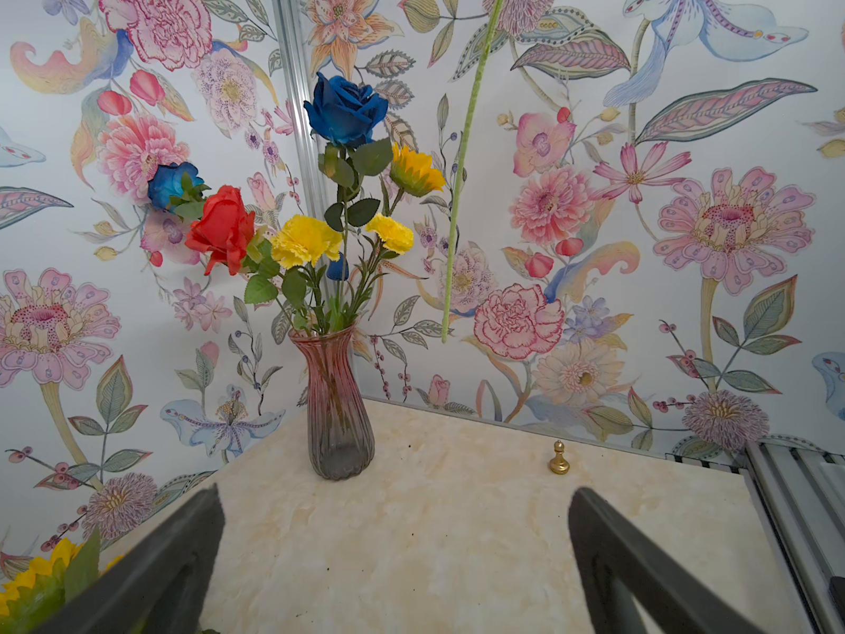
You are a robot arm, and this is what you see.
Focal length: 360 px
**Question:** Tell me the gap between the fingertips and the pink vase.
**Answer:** Approx. 43.9 centimeters.

